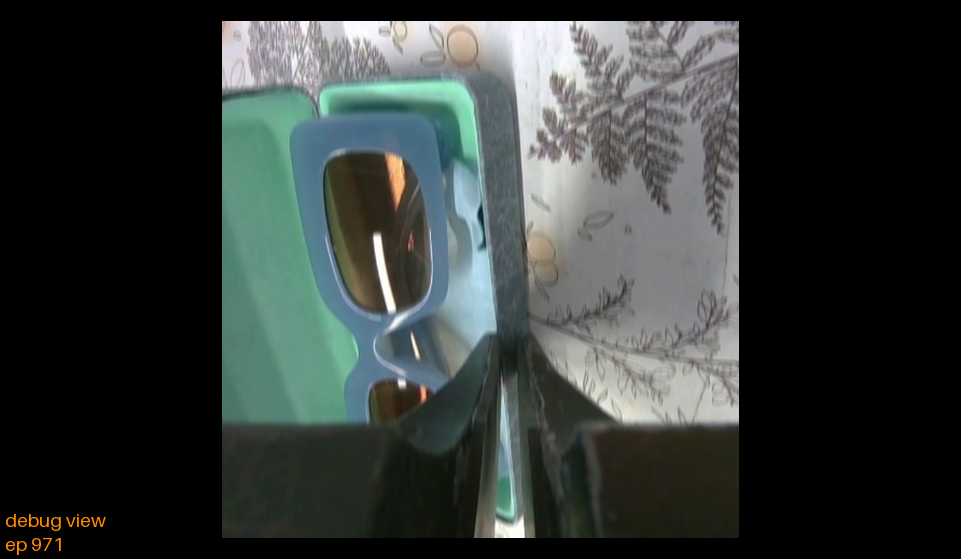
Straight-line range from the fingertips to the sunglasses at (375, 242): 5.2 cm.
